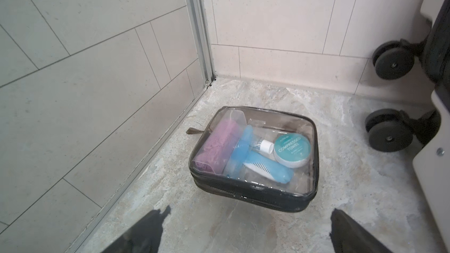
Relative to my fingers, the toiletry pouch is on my left.
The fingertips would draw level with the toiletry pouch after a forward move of 0.149 m.
